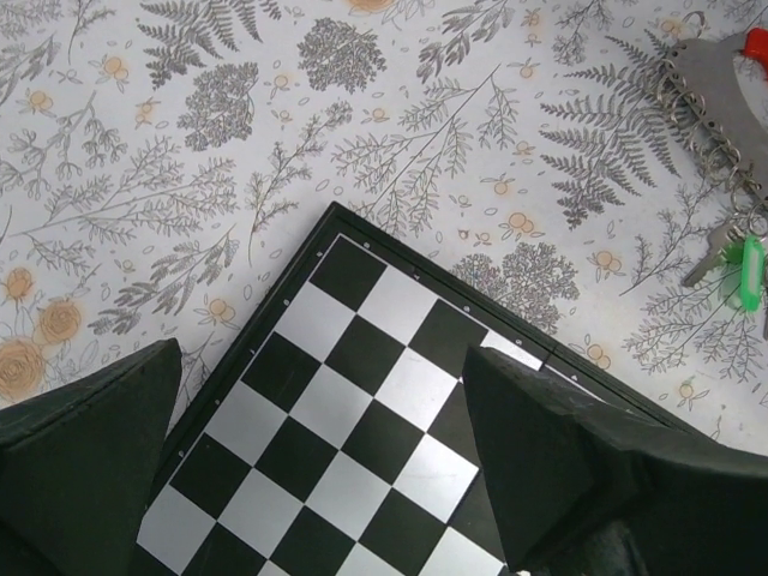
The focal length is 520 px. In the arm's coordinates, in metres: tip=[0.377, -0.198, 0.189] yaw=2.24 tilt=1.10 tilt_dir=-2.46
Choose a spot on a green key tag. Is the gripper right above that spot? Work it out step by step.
Green key tag: pixel (751, 275)
Going straight down, the gripper lands at: (329, 386)
Error right in the image ≈ 0.260 m
Error up in the image ≈ 0.066 m
Image right, in the arm's axes = (cos(yaw), sin(yaw)) = (cos(2.24), sin(2.24)) = (-0.620, 0.784)
Image up, in the arm's axes = (-sin(yaw), cos(yaw)) = (-0.784, -0.620)
Move = error right · image right + error up · image up = 0.260 · (-0.620, 0.784) + 0.066 · (-0.784, -0.620) = (-0.213, 0.163) m
New position = tip + move = (0.377, -0.198) + (-0.213, 0.163) = (0.164, -0.035) m
Distance to move = √((-0.213)² + 0.163²) = 0.268 m
Lined up (within 0.02 m)? 0.268 ≥ 0.02, so no
